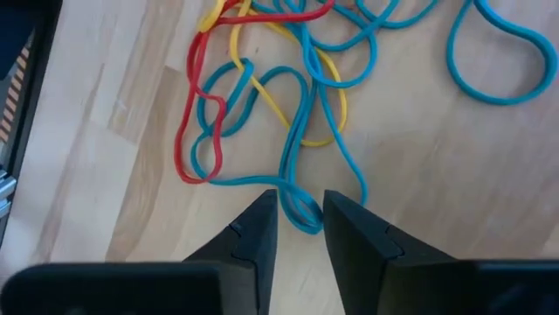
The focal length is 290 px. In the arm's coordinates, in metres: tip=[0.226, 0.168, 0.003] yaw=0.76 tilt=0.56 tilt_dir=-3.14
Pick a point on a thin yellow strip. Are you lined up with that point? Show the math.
Thin yellow strip: pixel (320, 143)
Going straight down, the gripper lands at: (314, 200)
Gap right in the image ≈ 0.002 m
Gap up in the image ≈ 0.024 m
Image right, in the arm's axes = (cos(yaw), sin(yaw)) = (cos(0.76), sin(0.76)) = (0.725, 0.689)
Image up, in the arm's axes = (-sin(yaw), cos(yaw)) = (-0.689, 0.725)
Move = gap right × image right + gap up × image up = 0.002 × (0.725, 0.689) + 0.024 × (-0.689, 0.725) = (-0.015, 0.019) m
Target = tip + move = (0.226, 0.168) + (-0.015, 0.019) = (0.211, 0.187) m
Length of the move = √((-0.015)² + 0.019²) = 0.024 m
Lined up (within 0.02 m)? 0.024 ≥ 0.02, so no
